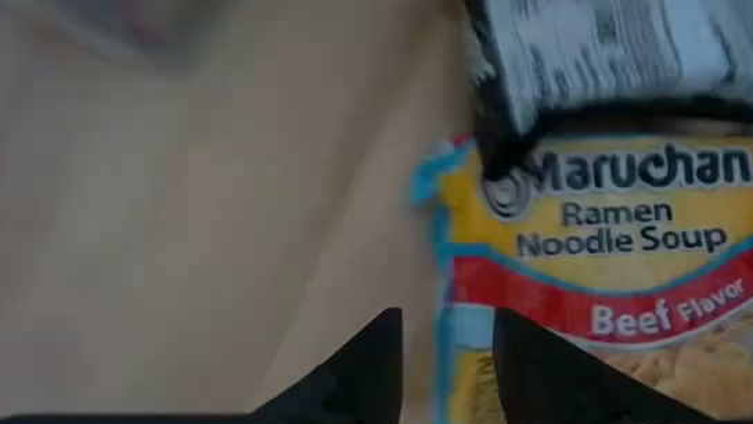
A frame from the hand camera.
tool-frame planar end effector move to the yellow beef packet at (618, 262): right 6.0 cm and up 0.0 cm
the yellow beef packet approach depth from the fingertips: 4.7 cm
